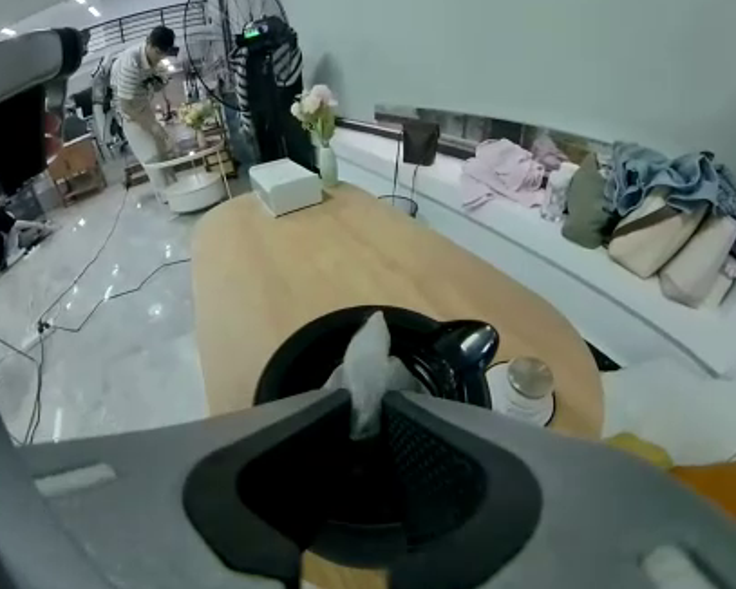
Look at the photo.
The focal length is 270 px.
Between point (460, 304) and the tabletop at (288, 255), which is at greater depth? The tabletop at (288, 255) is the more distant one.
Which of point (465, 186) and point (612, 259) is the camera farther from? Point (465, 186), by depth.
What is the depth separation between point (557, 329) and point (344, 228), the farther of the two? Looks like 9.3 inches.
If I'm looking through this camera, how far away is point (219, 44)? It's about 189.8 inches away.
How far away does point (239, 100) sit from the point where this was shot? 59.3 inches from the camera.
